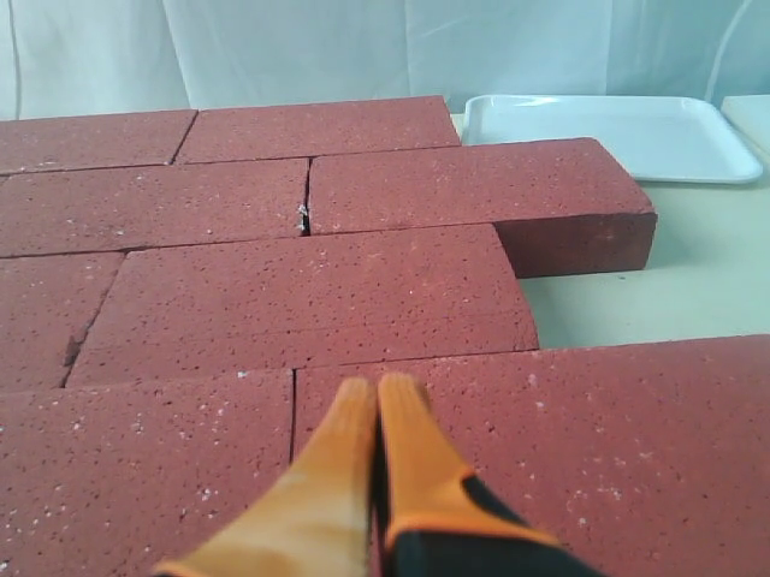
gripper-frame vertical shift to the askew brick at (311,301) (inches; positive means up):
-2.6
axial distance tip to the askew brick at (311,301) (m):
0.205
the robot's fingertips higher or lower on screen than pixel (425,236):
lower
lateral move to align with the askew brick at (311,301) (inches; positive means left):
1.5
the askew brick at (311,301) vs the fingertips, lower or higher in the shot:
higher
